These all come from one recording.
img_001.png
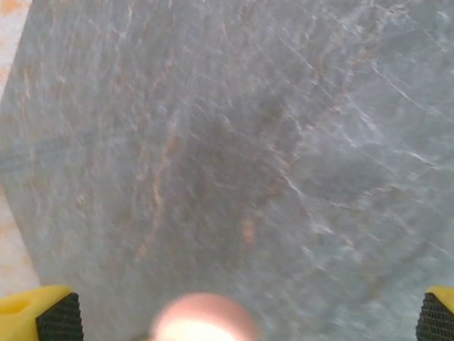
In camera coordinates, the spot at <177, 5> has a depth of 12.1 inches.
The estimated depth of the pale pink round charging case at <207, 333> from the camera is 7.6 inches.
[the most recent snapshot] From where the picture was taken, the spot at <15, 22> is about 20.3 inches away.
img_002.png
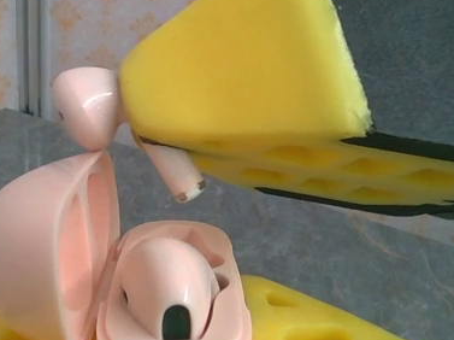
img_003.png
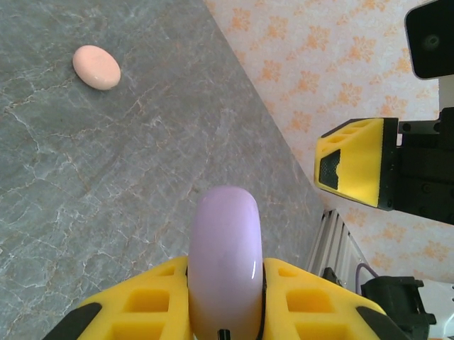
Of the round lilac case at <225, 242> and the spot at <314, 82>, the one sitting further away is the spot at <314, 82>.
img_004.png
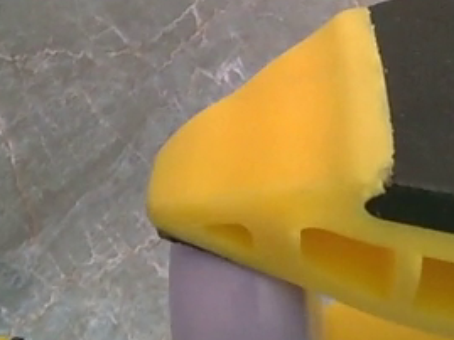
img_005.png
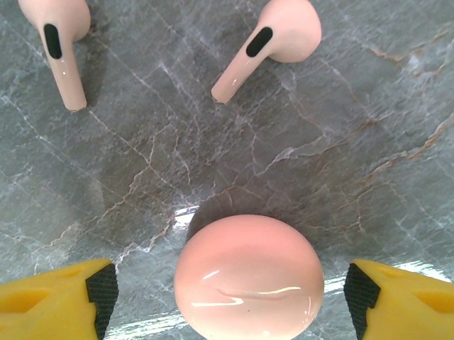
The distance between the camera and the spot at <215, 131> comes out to 3.4 inches.
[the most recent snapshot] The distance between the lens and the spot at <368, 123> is 3.3 inches.
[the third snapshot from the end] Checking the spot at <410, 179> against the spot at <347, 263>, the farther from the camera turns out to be the spot at <347, 263>.
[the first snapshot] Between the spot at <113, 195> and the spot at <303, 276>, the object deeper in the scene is the spot at <113, 195>.
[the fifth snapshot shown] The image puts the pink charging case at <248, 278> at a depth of 3.2 inches.
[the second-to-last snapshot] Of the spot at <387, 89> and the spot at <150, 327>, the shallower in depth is the spot at <387, 89>.
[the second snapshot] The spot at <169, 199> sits 23.0 inches from the camera.
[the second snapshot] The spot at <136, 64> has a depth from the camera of 3.1 inches.
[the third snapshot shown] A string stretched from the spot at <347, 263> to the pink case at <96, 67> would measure 25.1 inches.
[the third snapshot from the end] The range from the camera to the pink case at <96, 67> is 11.5 inches.
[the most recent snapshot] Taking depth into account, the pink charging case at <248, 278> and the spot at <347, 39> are 2.9 inches apart.
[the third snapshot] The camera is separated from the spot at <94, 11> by 13.7 inches.
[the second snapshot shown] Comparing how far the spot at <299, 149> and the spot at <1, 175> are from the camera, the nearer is the spot at <299, 149>.
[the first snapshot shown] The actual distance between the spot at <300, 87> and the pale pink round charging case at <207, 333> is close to 5.6 inches.
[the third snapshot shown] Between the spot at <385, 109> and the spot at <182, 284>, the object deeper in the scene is the spot at <385, 109>.
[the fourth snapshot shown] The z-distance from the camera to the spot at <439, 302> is 3.1 inches.
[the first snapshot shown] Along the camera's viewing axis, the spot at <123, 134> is 16.2 inches out.
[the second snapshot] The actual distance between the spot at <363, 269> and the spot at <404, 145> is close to 19.5 inches.
